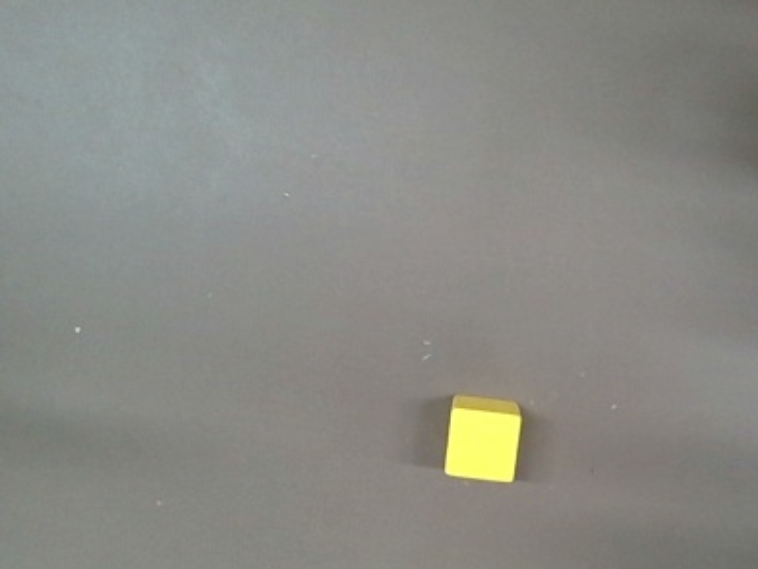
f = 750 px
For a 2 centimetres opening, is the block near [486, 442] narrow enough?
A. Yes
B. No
B
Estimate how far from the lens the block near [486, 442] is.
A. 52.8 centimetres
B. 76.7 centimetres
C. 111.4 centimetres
A
